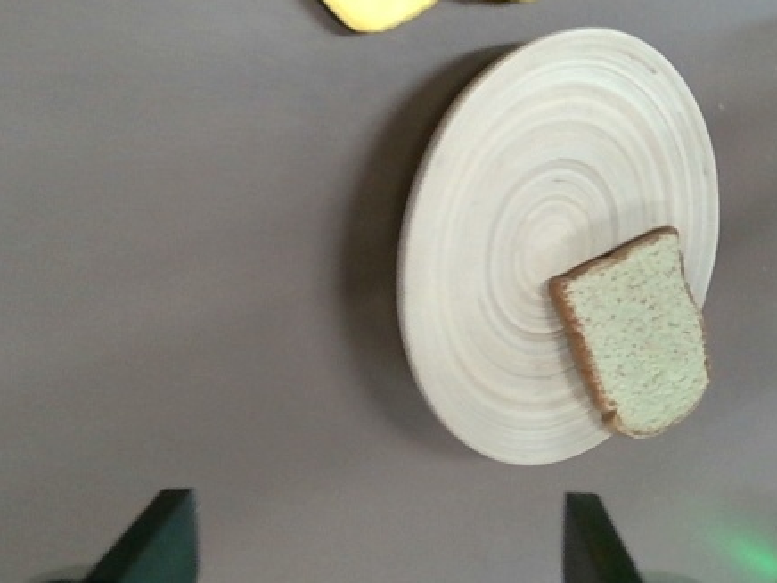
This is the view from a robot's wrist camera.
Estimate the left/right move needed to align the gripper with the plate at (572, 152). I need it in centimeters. 11.4cm right
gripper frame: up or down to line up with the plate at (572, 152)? Up
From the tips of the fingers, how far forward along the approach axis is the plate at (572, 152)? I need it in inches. About 12.9in
